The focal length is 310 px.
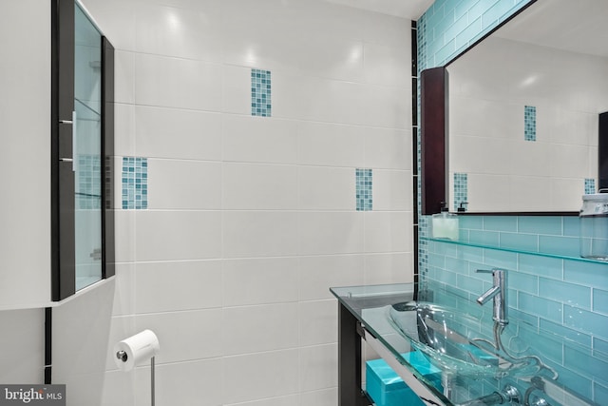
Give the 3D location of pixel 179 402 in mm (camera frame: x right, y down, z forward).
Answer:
(-598, 955, 1483)

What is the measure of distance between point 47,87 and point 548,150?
171 cm

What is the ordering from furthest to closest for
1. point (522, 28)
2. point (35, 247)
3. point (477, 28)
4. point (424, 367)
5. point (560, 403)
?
point (477, 28), point (522, 28), point (35, 247), point (424, 367), point (560, 403)

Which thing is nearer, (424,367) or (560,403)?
(560,403)

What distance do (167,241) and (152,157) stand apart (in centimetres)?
41

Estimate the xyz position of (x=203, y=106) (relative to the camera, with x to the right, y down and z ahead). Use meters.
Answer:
(-0.50, -0.48, 1.54)

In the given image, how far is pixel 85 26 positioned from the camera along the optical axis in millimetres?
1184

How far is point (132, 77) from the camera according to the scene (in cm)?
144

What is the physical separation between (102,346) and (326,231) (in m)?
1.18

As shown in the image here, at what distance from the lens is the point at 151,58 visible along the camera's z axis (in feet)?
4.80

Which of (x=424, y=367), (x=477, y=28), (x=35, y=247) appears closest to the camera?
(x=424, y=367)

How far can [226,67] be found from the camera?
1.57 meters

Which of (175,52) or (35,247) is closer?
(35,247)

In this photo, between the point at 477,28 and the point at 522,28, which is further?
the point at 477,28

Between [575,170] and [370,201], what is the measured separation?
928mm

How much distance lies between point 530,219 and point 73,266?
5.49 feet

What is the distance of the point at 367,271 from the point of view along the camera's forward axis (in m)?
1.77

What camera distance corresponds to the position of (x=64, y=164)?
40.7 inches

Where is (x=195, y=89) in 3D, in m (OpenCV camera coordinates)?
(-0.53, -0.56, 1.52)

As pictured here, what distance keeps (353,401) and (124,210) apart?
4.60 ft

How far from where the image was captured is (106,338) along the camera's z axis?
140cm

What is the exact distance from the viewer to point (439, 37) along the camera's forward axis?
1.69 meters

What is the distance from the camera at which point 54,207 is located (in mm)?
1001
